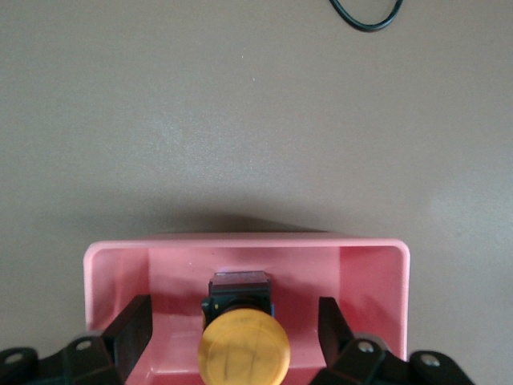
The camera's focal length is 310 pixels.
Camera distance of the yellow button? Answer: approximately 12.6 centimeters
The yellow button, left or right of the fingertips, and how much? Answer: 0.5 centimeters to the right
